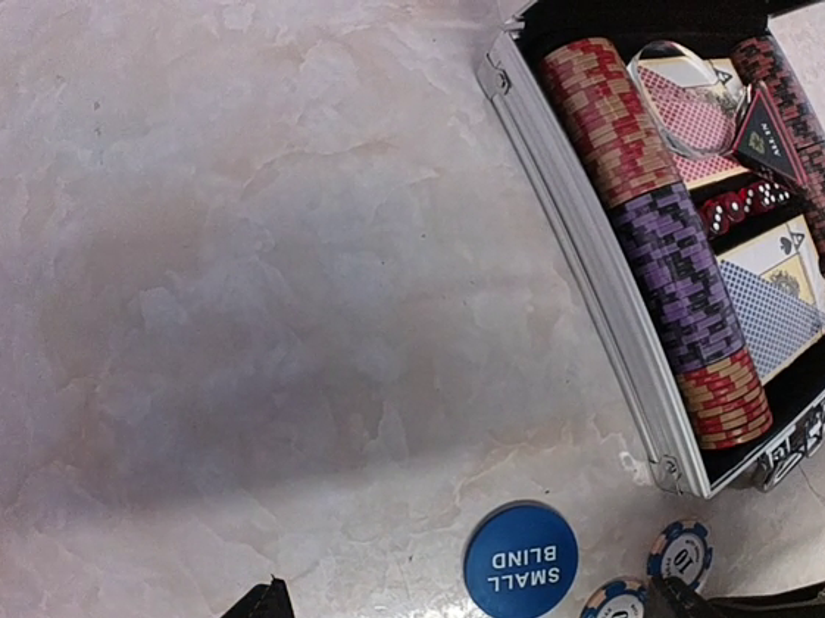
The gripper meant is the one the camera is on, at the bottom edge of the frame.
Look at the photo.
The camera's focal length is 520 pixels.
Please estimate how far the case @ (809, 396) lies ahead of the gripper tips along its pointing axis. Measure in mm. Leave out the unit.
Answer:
117
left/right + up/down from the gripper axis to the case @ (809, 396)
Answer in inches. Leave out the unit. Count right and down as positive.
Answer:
(6.6, 0.9)
